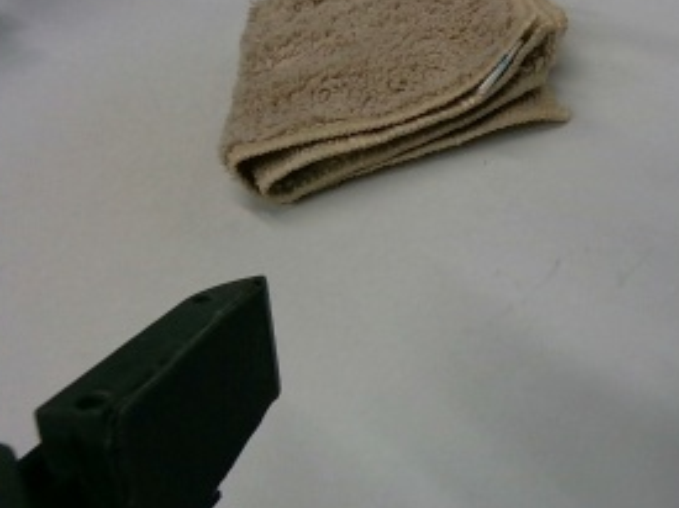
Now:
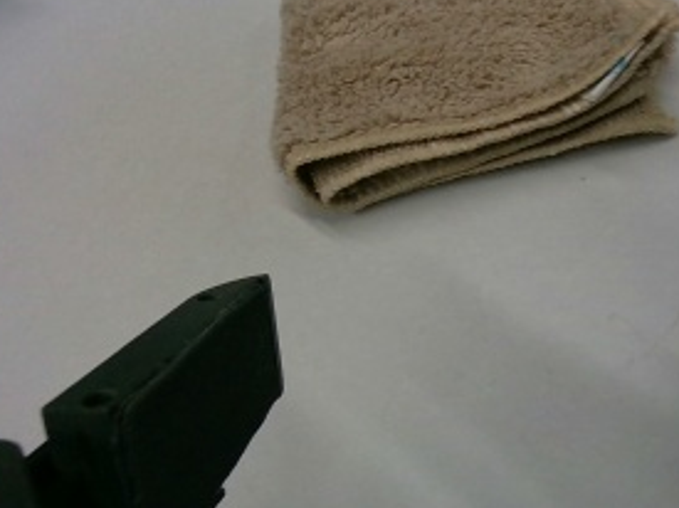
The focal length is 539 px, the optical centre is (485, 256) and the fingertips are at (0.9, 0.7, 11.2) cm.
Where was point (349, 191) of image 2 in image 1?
[285, 183]
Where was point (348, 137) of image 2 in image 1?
[280, 136]
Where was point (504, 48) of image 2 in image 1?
[420, 57]
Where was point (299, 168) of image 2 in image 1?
[239, 165]
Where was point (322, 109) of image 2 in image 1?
[262, 117]
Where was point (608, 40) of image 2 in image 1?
[499, 43]
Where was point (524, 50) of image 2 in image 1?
[437, 58]
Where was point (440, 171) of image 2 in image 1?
[362, 163]
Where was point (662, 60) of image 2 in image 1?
[546, 57]
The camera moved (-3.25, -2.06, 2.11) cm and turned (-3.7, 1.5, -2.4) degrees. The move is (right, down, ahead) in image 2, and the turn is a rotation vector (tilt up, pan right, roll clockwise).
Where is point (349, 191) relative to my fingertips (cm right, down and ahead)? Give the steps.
Match in image 1: (285, 183)
Lens distortion: small
With the camera's turn undone = (285, 183) rotated by (3.7, -1.5, 2.4) degrees = (270, 137)
Disparity in x = 270 - 349 = -79 px
Pixels from centre = 270 - 485 = -215 px
Depth = (focal length * move right - pixels from centre * move ahead) / disparity = (539 * (-3.25) - (-215) * 2.11) / (-79) = (-1751.75 - (-453.65)) / (-79) = -1298.1 / (-79) = 16.4 cm
Right of the camera = (x - centre x) * depth / focal length = (349 - 485) * 16.4 / 539 = -4.1 cm
Down from the camera = (y - centre y) * depth / focal length = (191 - 256) * 16.4 / 539 = -2.0 cm
Offset = (right, down, depth) - fingertips = (-4.1, -2.0, 16.4) - (0.9, 0.7, 11.2) = (-5.0, -2.7, 5.2) cm
Would closing now pinch that exact spot? no
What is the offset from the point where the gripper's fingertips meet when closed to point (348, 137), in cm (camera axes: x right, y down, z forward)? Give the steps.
Match in image 1: (280, 136)
Lens distortion: small
With the camera's turn undone = (280, 136) rotated by (3.7, -1.5, 2.4) degrees = (266, 88)
Disparity in x = 266 - 348 = -82 px
Pixels from centre = 266 - 485 = -219 px
Depth = (focal length * move right - pixels from centre * move ahead) / disparity = (539 * (-3.25) - (-219) * 2.11) / (-82) = (-1751.75 - (-462.09)) / (-82) = -1289.66 / (-82) = 15.7 cm
Right of the camera = (x - centre x) * depth / focal length = (348 - 485) * 15.7 / 539 = -4.0 cm
Down from the camera = (y - centre y) * depth / focal length = (137 - 256) * 15.7 / 539 = -3.5 cm
Offset = (right, down, depth) - fingertips = (-4.0, -3.5, 15.7) - (0.9, 0.7, 11.2) = (-4.9, -4.2, 4.5) cm
Would closing now pinch that exact spot? no
